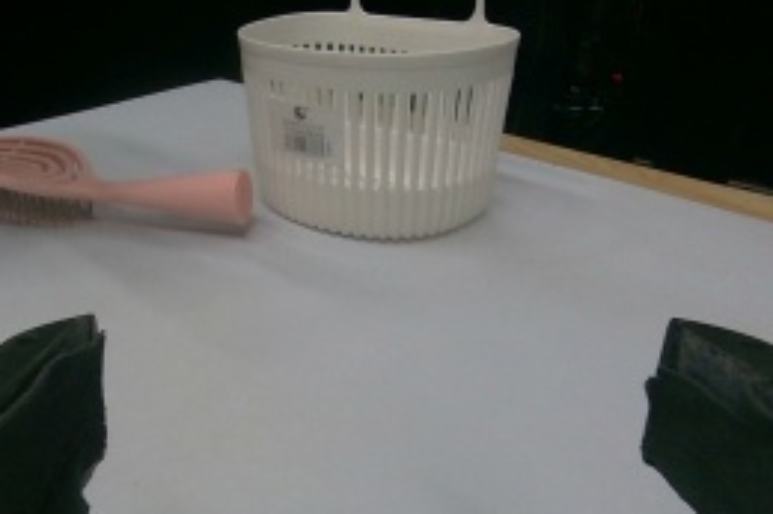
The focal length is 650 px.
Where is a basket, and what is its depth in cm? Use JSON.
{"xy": [379, 99], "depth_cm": 31.5}
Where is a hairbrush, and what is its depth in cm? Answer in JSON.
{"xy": [72, 188], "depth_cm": 37.8}
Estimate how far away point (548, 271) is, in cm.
33.0
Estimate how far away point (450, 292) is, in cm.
31.6
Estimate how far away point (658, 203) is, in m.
0.401
